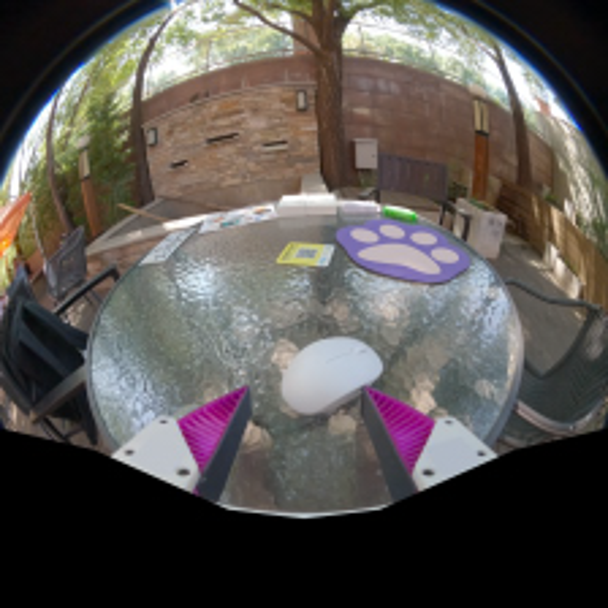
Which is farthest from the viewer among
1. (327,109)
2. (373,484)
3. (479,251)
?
(327,109)

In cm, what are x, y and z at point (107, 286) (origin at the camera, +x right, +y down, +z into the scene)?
(-201.1, -17.2, 177.4)

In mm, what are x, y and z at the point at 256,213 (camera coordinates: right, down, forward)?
(-136, -257, 634)

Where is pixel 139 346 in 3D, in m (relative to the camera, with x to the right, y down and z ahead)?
(-0.221, 0.058, 0.259)

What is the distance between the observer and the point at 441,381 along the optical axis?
0.653ft

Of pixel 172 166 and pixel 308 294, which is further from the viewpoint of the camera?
pixel 172 166

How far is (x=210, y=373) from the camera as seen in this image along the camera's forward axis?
228mm

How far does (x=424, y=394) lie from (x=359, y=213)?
505 mm

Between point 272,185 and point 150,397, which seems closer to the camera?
point 150,397

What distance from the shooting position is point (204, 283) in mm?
363

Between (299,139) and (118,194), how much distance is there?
2.692 metres

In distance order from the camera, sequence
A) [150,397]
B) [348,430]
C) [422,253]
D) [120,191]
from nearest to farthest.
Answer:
[348,430] < [150,397] < [422,253] < [120,191]

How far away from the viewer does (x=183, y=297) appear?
13.32 inches

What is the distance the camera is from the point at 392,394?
196 millimetres

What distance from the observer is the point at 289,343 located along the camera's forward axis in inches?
10.11

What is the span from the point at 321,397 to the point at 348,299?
0.162m

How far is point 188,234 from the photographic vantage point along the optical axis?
1.826ft

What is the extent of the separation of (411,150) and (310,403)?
3.777 meters

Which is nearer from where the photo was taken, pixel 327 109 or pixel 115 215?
pixel 327 109

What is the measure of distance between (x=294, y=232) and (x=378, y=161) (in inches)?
46.94

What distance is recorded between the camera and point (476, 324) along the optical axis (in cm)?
25.1

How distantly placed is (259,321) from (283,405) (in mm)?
118

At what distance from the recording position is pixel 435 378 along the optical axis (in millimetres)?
202
